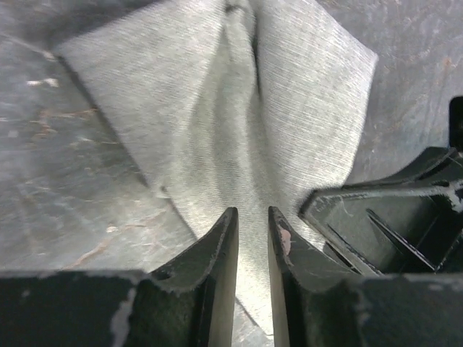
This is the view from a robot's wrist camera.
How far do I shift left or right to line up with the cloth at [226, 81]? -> Left 1.3 cm
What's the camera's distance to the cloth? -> Approx. 16.3 cm
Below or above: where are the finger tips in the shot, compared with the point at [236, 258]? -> Above
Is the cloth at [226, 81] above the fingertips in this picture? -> Yes
